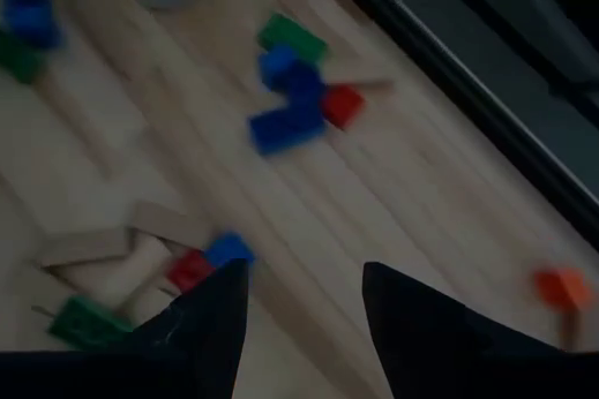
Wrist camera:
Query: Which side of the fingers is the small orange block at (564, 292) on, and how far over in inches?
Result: About 9.3 inches right, I think.
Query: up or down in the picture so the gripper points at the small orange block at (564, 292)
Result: The gripper should go down.
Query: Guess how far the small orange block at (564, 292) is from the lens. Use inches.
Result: Estimated at 12.4 inches.
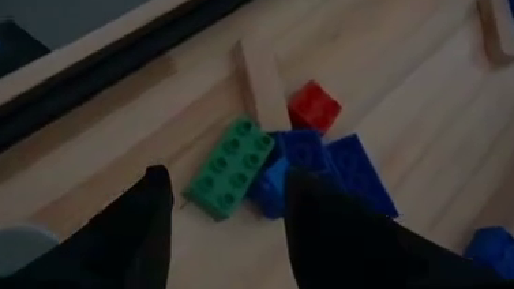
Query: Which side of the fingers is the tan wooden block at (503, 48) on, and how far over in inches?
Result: About 11.2 inches right, I think.
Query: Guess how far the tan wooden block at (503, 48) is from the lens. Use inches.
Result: Estimated at 16.4 inches.
